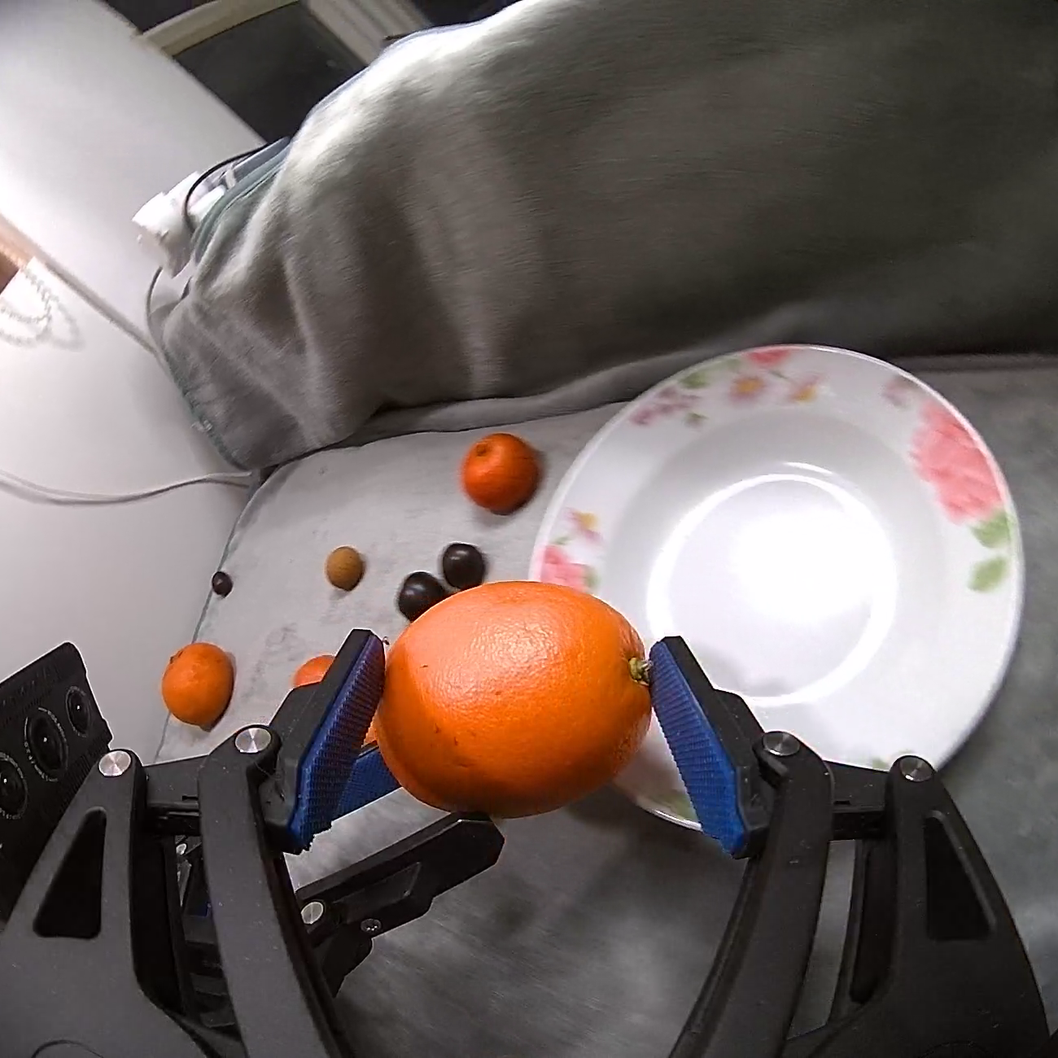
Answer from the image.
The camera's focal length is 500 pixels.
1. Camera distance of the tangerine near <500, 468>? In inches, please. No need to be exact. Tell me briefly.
I'd say 10 in.
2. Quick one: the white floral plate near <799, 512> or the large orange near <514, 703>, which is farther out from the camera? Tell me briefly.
Looks like the white floral plate.
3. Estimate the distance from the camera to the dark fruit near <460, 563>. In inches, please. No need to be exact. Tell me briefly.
10 in from the camera.
